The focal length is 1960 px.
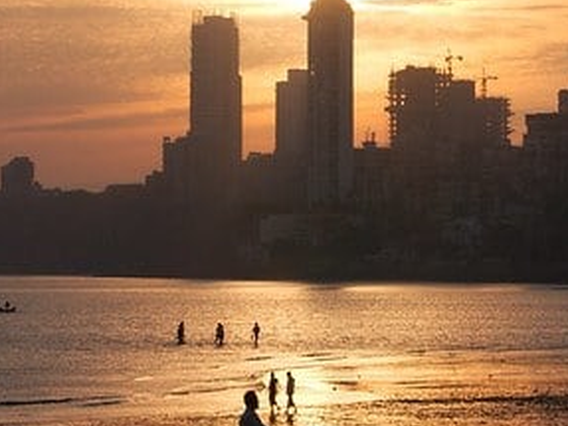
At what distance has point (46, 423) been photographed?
58255 millimetres

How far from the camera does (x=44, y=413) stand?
210 feet

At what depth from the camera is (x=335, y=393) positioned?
235 feet

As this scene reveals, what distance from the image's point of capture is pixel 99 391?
257 ft

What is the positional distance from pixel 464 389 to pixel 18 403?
1602 centimetres

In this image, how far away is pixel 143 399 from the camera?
71908 millimetres

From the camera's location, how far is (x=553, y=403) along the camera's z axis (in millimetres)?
61679

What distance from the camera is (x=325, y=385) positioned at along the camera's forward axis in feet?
256

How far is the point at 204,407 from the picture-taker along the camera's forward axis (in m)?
65.5

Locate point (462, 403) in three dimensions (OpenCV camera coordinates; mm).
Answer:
(5637, 6004, 62406)

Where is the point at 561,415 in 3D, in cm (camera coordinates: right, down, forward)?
(783, 570, 5573)

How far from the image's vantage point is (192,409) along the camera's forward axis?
6429cm

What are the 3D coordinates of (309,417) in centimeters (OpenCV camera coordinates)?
(76, 595, 5777)
